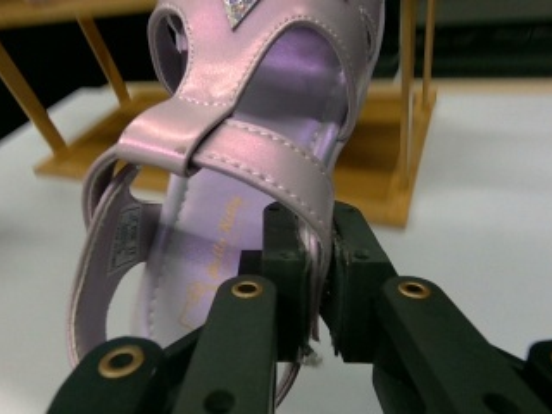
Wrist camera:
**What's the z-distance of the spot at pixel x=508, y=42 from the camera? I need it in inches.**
about 76 in

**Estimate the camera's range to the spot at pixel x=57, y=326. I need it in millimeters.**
about 302 mm

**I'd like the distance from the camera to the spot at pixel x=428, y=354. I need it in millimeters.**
about 55 mm

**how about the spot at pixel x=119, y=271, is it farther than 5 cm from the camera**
yep

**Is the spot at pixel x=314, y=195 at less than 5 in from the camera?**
yep

